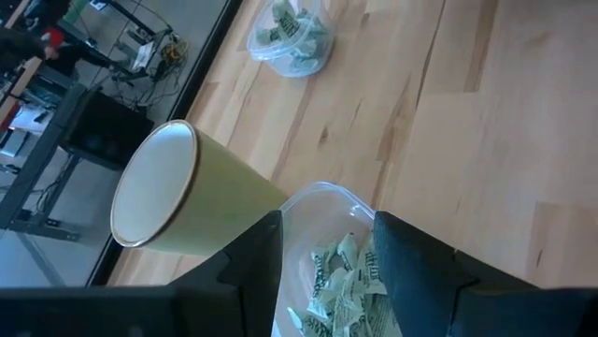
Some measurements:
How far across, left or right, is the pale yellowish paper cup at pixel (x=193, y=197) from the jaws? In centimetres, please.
left by 7.7
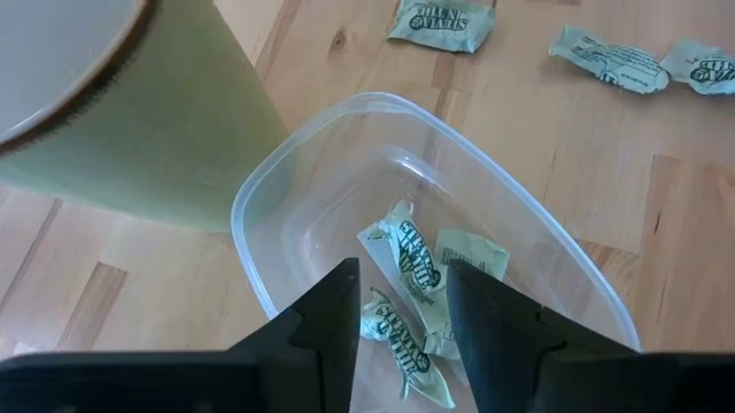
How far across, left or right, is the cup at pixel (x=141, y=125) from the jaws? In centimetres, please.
left by 7.5
